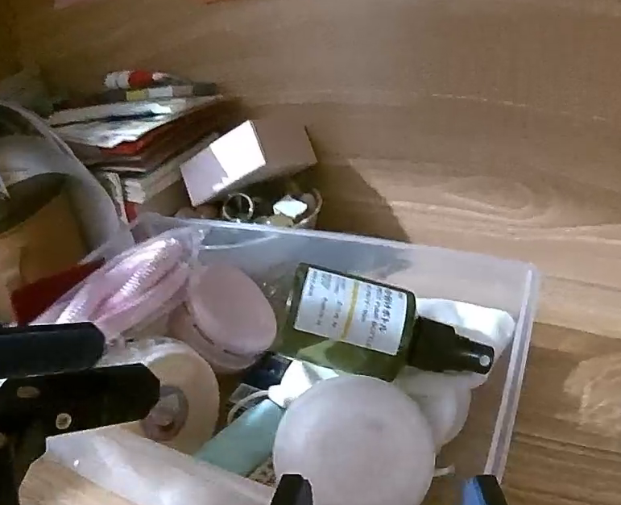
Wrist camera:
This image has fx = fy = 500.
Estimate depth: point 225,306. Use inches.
In camera coordinates, point 225,306 has a depth of 10.6 inches.
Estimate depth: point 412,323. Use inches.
In camera coordinates, point 412,323 has a depth of 7.6 inches.
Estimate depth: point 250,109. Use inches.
In camera coordinates, point 250,109 has a depth of 15.4 inches.
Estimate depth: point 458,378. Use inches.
In camera coordinates, point 458,378 has a depth of 8.1 inches.
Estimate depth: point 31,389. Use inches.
In camera coordinates, point 31,389 has a depth of 4.8 inches.
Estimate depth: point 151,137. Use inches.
In camera coordinates, point 151,137 has a depth of 12.8 inches.
